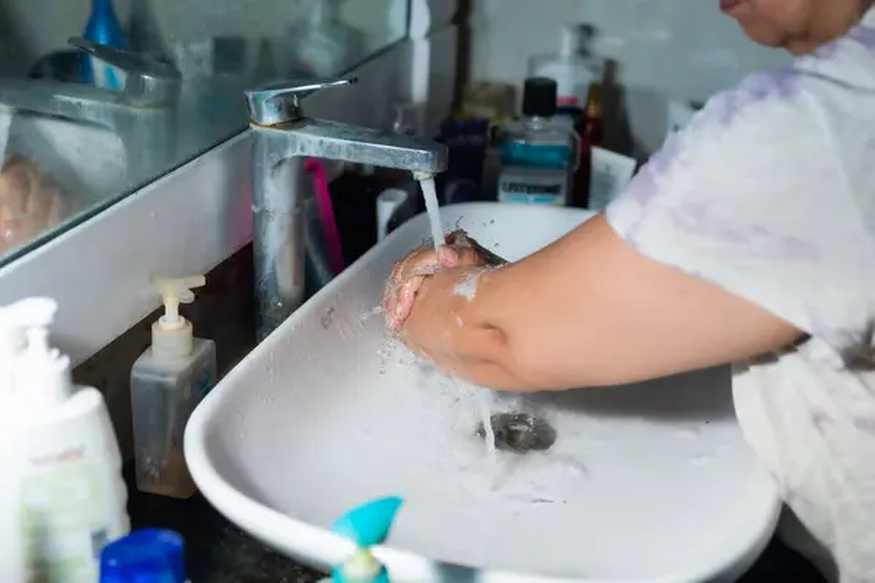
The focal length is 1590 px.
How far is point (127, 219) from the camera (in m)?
1.27
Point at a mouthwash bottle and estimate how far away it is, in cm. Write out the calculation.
Location: (537, 150)
Edge pixels: (534, 203), (541, 77)
Span in the image = sqrt((541 - 534)^2 + (203 - 77)^2) = 126 px
True span ≈ 14.5 cm
Distance from the camera = focal length * true span / span in the image = 1590 * 14.5 / 126 = 183.0 cm
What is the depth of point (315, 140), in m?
1.31
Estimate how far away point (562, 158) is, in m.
1.83
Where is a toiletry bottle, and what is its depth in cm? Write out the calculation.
Location: (169, 392)
Edge pixels: (158, 491), (181, 279)
Span in the image = sqrt((181 - 158)^2 + (491 - 279)^2) = 213 px
True span ≈ 17.2 cm
Distance from the camera = focal length * true span / span in the image = 1590 * 17.2 / 213 = 128.4 cm
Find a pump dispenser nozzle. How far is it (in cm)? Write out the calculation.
Location: (171, 321)
Edge pixels: (168, 356), (180, 277)
Span in the image = sqrt((180 - 168)^2 + (356 - 277)^2) = 80 px
True span ≈ 6.4 cm
Distance from the camera = focal length * true span / span in the image = 1590 * 6.4 / 80 = 127.2 cm
